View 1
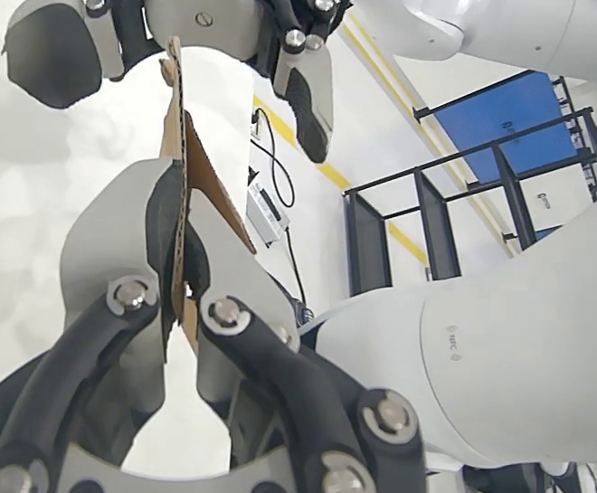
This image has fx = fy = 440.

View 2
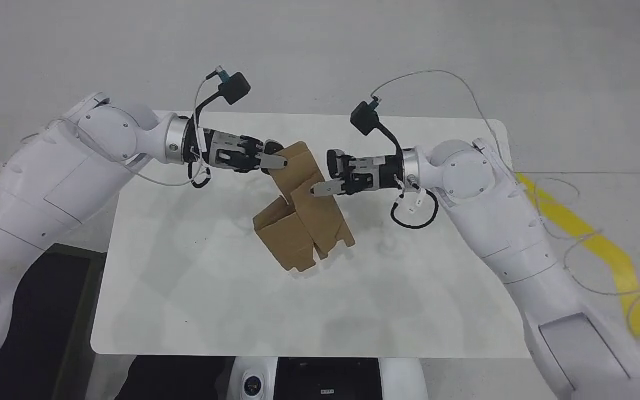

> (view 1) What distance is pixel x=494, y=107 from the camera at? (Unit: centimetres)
The camera is 386.0 cm from pixel x=494, y=107.
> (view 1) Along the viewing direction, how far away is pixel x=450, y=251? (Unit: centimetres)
I'd estimate 222.1 cm.
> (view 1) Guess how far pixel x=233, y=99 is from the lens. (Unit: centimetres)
Estimated at 66.7 cm.
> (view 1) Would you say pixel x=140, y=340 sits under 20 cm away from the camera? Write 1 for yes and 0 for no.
1
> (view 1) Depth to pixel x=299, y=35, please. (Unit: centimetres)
I'd say 17.2 cm.
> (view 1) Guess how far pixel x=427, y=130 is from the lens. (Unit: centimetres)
414.3 cm or so.
